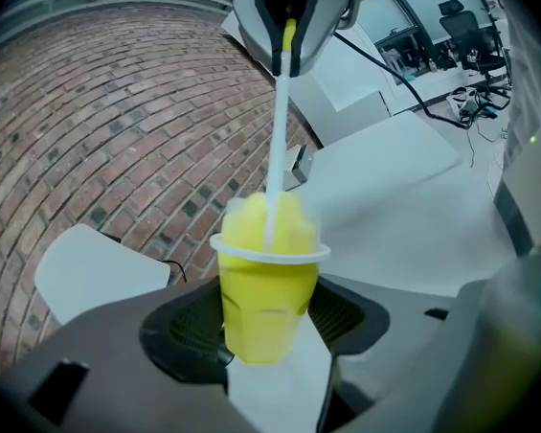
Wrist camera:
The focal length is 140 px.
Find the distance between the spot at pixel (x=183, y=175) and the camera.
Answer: The depth is 396 millimeters.
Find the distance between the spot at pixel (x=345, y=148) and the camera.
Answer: The depth is 501 millimeters.
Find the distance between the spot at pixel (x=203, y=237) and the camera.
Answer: The depth is 414 millimeters.
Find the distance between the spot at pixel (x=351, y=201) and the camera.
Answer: The depth is 325 millimeters.
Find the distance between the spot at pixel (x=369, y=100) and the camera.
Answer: The depth is 744 millimeters.
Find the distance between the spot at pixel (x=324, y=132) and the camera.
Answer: The depth is 1064 millimeters.
